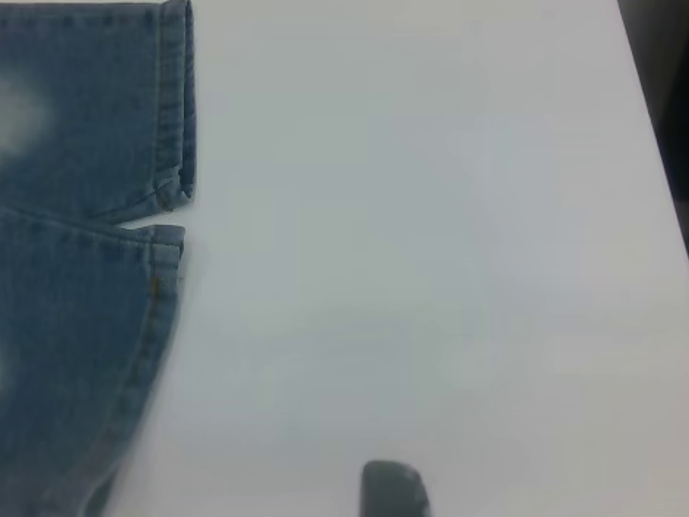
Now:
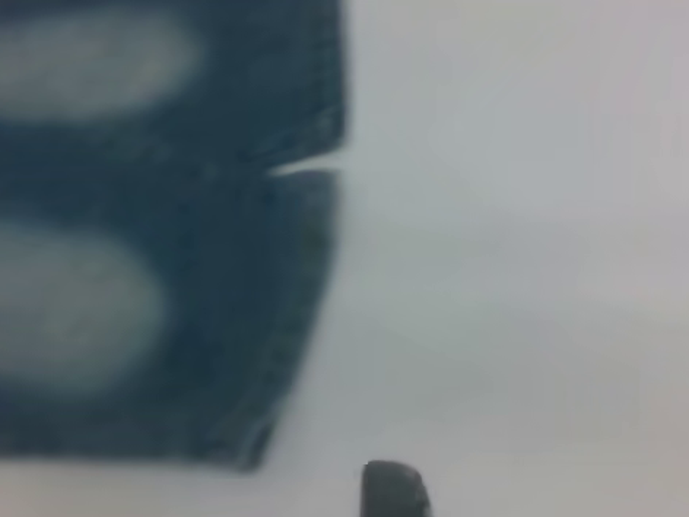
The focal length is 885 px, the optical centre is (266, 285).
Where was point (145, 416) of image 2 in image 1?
out of view
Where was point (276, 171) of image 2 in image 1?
[123, 226]
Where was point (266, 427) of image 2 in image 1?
[104, 486]
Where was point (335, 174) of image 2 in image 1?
[180, 229]
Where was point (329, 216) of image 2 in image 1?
[173, 272]
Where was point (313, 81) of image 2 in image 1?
[160, 141]
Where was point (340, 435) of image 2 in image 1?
[180, 492]
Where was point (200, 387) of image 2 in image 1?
[37, 448]
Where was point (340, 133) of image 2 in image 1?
[186, 191]
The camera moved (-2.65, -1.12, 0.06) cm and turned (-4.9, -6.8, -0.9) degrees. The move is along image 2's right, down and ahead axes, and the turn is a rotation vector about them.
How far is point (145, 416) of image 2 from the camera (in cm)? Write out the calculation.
Same point in image 1: out of view, so can't triangulate
Estimated depth ≈ 44.4 cm
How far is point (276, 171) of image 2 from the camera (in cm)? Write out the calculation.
Same point in image 1: (123, 226)
Lens distortion: small
Corrected for the turn = (123, 226) rotated by (4.9, 6.8, 0.9) degrees = (230, 149)
Disparity in x = 230 - 276 = -46 px
Pixels from centre = 230 - 266 = -36 px
Depth = (focal length * move right - pixels from centre * move ahead) / disparity = (885 * (-2.65) - (-36) * 0.06) / (-46) = (-2345.25 - (-2.16)) / (-46) = -2343.09 / (-46) = 50.9 cm
